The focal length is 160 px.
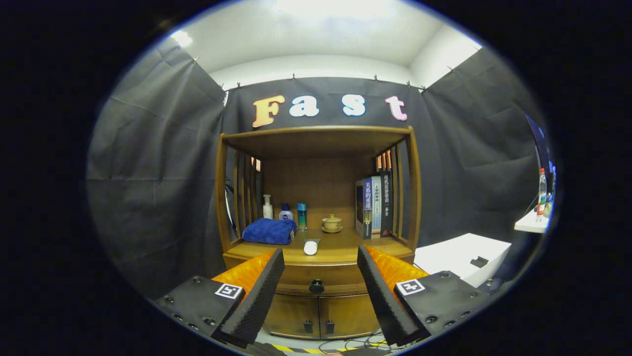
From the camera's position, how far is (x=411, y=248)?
1.222 feet

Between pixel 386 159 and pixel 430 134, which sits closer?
pixel 386 159

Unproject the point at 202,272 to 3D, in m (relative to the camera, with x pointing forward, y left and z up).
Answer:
(0.652, 0.743, -0.634)

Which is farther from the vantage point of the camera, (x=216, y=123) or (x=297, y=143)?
(x=216, y=123)

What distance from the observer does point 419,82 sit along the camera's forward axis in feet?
4.061

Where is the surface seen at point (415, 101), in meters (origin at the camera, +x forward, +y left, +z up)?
(1.181, -0.930, 0.930)

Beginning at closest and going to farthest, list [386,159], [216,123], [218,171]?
[218,171]
[386,159]
[216,123]

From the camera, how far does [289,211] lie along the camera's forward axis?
755mm

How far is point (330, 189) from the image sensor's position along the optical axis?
30.02 inches

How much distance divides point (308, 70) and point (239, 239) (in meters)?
1.740

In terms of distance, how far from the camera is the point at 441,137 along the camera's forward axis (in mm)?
1158

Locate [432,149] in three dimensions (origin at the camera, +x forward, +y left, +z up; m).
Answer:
(1.161, -1.001, 0.362)

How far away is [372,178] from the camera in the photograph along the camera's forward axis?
1.742ft

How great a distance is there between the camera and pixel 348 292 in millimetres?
363

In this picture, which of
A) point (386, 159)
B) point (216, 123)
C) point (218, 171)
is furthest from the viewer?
point (216, 123)

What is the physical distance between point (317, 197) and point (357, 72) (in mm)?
1516

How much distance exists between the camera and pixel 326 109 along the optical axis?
1.179m

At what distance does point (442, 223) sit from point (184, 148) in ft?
6.991

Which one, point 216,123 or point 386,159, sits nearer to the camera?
point 386,159

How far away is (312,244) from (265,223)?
0.250 meters

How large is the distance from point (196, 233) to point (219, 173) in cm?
65.1

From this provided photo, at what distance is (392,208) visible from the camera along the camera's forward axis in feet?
1.688

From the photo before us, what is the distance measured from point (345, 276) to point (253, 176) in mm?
601
